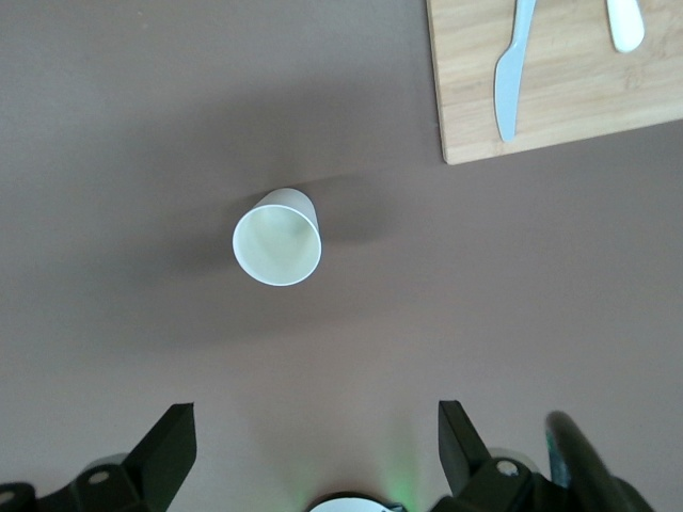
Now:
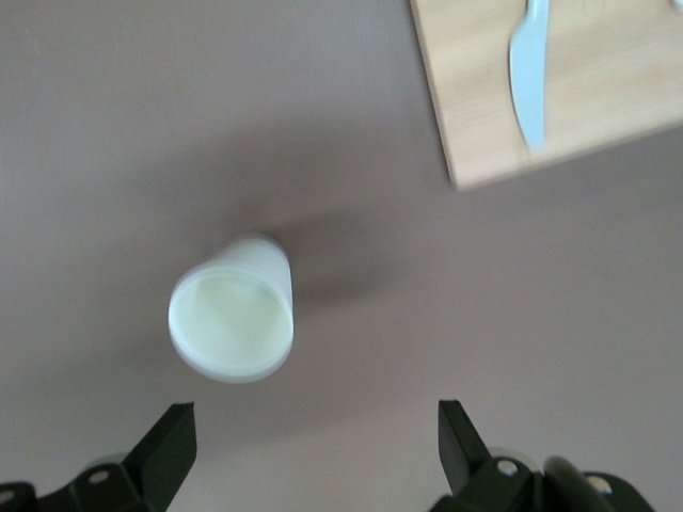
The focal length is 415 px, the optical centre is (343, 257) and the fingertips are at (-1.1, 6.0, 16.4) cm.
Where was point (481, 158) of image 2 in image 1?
[467, 145]
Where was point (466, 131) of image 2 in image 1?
[458, 125]
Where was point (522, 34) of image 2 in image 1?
[506, 58]
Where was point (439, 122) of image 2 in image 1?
[439, 115]
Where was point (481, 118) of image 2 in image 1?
[470, 116]
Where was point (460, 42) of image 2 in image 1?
[461, 58]
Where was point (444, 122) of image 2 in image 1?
[443, 116]
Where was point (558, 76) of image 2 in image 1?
[529, 91]
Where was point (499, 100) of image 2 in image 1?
[485, 104]
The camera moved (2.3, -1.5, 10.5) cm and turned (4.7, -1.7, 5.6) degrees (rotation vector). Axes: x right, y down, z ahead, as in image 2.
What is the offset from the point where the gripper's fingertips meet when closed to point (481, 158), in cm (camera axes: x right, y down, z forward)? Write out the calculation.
Same point in image 1: (467, 145)
Lens distortion: small
With the camera's turn undone = (467, 145) rotated by (-4.7, 1.7, -5.6) degrees = (468, 168)
Shift in x = 468 - 481 = -13 px
Pixels from centre = 468 - 343 = 125 px
Depth = (focal length * move right - pixels from centre * move ahead) / shift = (415 * 2.3 - 125 * 10.5) / (-13) = (954.5 - 1312.5) / (-13) = -358 / (-13) = 27.5 cm
Right of the camera = (x - centre x) * depth / focal length = (481 - 343) * 27.5 / 415 = 9.1 cm
Down from the camera = (y - centre y) * depth / focal length = (158 - 257) * 27.5 / 415 = -6.6 cm
From the fingertips = (right, down, depth) - fingertips = (9.1, -6.6, 27.5) - (-1.1, 6.0, 16.4) = (10.2, -12.6, 11.1) cm
Would closing now pinch that exact spot? no
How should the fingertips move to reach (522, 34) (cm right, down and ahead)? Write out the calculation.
Same point in image 1: (506, 58)
Lens distortion: small
With the camera's turn undone = (506, 58) rotated by (-4.7, 1.7, -5.6) degrees = (496, 81)
Shift in y = 81 - 34 = 47 px
Pixels from centre = 81 - 257 = -176 px
Depth = (focal length * move down - pixels from centre * move ahead) / shift = (415 * (-1.5) - (-176) * 10.5) / 47 = (-622.5 - (-1848)) / 47 = 1225.5 / 47 = 26.1 cm
Right of the camera: about 11.4 cm
Down from the camera: about -14.2 cm
From the fingertips = (right, down, depth) - fingertips = (11.4, -14.2, 26.1) - (-1.1, 6.0, 16.4) = (12.5, -20.2, 9.7) cm
Would closing now pinch that exact spot? no
